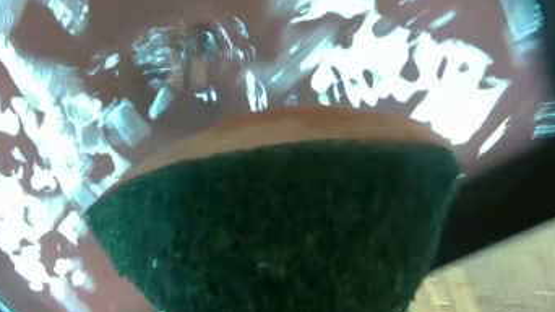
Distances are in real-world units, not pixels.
the spot at [67, 252] to the spot at [502, 169] dist: 188 mm
estimated depth of the spot at [23, 23]: 190 mm
more distant of the spot at [352, 272] / the spot at [502, 169]: the spot at [502, 169]
the spot at [94, 101] depth from viewpoint: 203 mm
sensor-to-spot at [73, 121] distance: 206 mm
the spot at [23, 23] to the spot at [73, 121] dist: 40 mm
